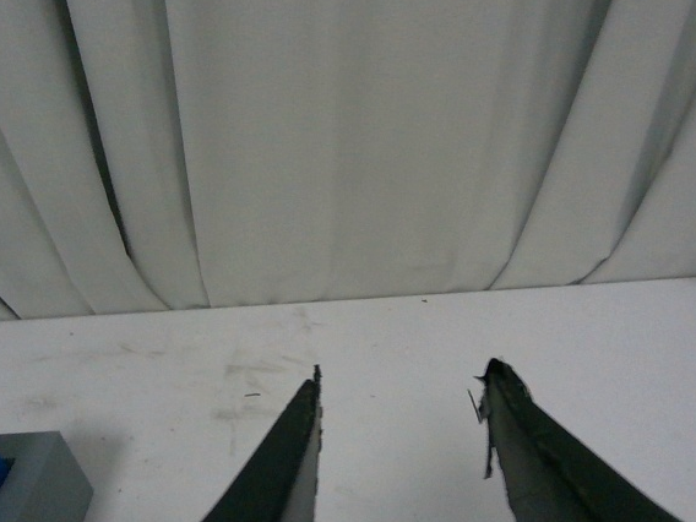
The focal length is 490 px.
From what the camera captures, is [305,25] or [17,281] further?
[17,281]

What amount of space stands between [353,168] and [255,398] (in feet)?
0.777

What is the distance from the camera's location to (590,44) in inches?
16.40

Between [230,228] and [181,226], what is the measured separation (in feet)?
0.154

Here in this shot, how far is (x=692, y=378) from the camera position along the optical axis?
0.493 m

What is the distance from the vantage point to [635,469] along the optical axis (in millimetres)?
405

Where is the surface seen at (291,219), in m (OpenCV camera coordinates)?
(-0.056, -0.040, 0.480)

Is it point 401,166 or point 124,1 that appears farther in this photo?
point 401,166

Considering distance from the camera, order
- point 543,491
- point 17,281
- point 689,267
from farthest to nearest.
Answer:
1. point 689,267
2. point 17,281
3. point 543,491

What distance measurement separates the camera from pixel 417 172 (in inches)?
18.15

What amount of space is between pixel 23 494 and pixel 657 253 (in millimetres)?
638

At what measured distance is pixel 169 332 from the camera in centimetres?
53.5

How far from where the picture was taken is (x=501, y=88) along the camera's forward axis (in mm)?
419

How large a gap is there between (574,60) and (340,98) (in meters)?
0.203

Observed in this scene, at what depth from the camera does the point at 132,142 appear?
1.324 feet

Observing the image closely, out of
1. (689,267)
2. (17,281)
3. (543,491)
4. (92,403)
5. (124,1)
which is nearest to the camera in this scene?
(543,491)

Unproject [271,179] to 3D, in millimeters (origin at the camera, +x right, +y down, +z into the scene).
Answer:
(-70, -74, 446)

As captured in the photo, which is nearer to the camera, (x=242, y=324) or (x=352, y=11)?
(x=352, y=11)

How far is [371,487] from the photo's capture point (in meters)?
0.390

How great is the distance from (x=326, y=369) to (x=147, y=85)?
304 mm

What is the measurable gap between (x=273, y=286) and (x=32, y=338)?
26.9 centimetres

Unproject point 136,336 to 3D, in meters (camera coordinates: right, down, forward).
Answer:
(-0.232, 0.083, 0.529)

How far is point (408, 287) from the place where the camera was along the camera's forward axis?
0.567m
